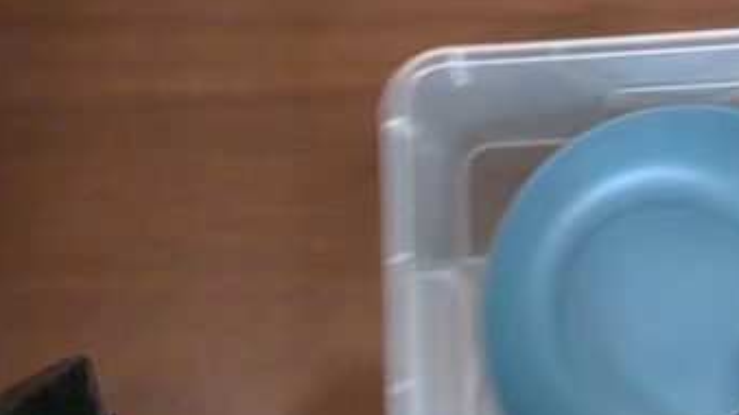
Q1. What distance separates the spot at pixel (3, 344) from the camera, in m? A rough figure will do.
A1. Roughly 0.49 m.

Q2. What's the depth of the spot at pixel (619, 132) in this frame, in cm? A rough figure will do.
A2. Roughly 33 cm.

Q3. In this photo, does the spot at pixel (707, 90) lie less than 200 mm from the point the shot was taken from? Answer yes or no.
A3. No.

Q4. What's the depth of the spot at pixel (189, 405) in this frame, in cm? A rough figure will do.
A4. Roughly 45 cm.

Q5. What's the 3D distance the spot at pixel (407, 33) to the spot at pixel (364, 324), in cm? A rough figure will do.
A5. Roughly 18 cm.

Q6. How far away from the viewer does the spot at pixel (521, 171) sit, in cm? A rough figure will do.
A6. Roughly 41 cm.

